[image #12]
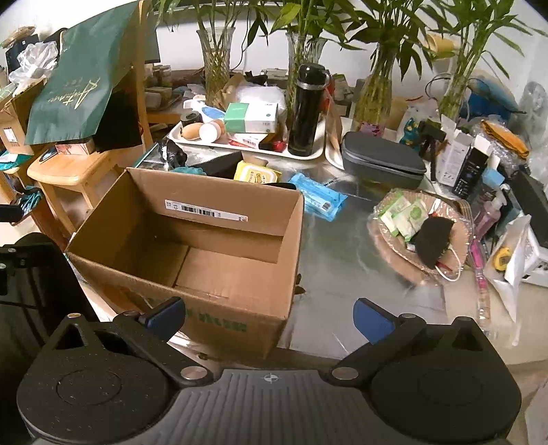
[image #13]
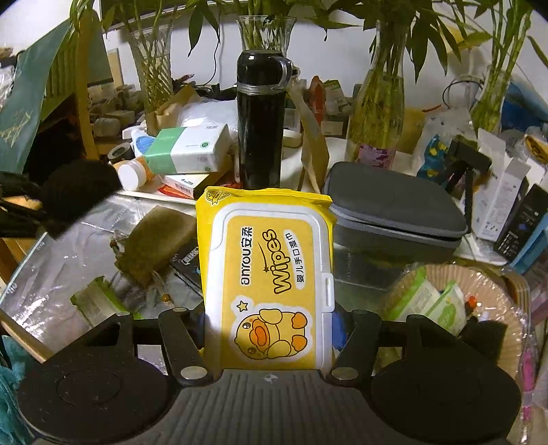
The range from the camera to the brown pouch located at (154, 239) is 341 millimetres.
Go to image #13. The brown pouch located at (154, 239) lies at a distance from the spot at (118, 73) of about 1151 millimetres.
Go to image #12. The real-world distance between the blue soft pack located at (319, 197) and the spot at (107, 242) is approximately 406 millimetres.
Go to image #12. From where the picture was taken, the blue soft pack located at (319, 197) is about 535 millimetres away.
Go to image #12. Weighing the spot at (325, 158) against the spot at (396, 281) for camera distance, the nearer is the spot at (396, 281).
